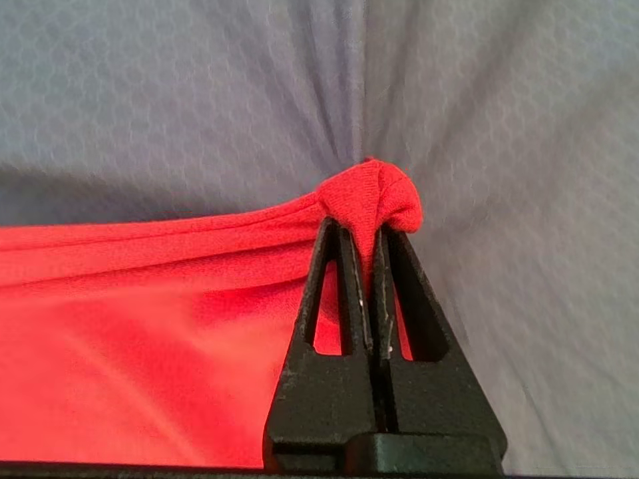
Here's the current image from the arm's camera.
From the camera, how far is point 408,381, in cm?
Roughly 7.8 centimetres.
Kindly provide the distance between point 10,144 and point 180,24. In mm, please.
Roughly 84 millimetres.
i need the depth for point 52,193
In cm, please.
Roughly 17.3 centimetres.
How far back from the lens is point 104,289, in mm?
Roughly 147 millimetres.
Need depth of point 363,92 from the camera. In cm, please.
Roughly 16.2 centimetres.
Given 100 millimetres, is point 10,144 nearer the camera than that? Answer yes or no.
No.
